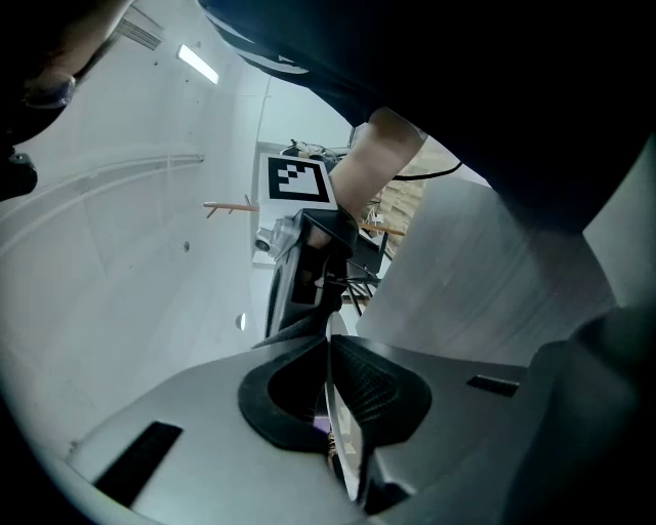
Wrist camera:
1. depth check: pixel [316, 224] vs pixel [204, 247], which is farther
pixel [204, 247]
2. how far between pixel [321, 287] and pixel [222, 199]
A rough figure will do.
444cm
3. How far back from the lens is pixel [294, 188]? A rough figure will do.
12cm
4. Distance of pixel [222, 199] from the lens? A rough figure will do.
334cm
